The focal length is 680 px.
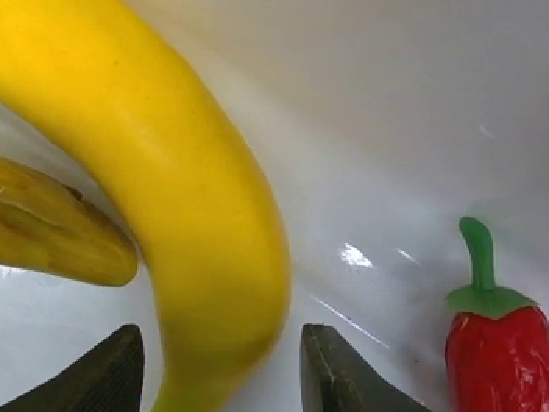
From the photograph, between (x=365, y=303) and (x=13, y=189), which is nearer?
(x=13, y=189)

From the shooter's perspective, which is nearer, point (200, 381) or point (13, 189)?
point (13, 189)

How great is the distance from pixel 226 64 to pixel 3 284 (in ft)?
0.257

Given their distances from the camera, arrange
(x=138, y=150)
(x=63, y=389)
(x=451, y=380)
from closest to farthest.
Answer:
(x=63, y=389) → (x=138, y=150) → (x=451, y=380)

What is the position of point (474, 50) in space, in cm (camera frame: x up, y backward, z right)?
(3.8, -17.3, 5.0)

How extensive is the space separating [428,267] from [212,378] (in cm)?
6.1

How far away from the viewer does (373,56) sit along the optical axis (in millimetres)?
171

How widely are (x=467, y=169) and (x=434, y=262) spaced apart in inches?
0.98

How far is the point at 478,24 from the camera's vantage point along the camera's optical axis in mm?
173

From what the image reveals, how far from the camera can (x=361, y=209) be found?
0.169 metres

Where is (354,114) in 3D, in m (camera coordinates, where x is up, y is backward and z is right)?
(0.022, -0.170, 0.020)

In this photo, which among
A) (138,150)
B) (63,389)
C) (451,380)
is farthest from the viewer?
(451,380)

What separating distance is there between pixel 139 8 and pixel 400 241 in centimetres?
8.6

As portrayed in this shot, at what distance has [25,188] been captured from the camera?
0.391 feet

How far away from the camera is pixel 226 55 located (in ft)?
0.554

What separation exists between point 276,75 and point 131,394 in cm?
8.5

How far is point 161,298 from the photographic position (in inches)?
5.58

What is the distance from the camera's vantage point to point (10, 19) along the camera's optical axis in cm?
13.2

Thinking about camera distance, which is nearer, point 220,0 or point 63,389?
point 63,389

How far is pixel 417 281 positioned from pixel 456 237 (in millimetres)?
14

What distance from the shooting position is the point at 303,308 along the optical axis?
6.68 inches

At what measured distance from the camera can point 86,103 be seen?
0.132 m

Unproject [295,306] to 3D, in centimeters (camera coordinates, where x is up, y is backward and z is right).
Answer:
(-2.6, -16.9, 0.5)
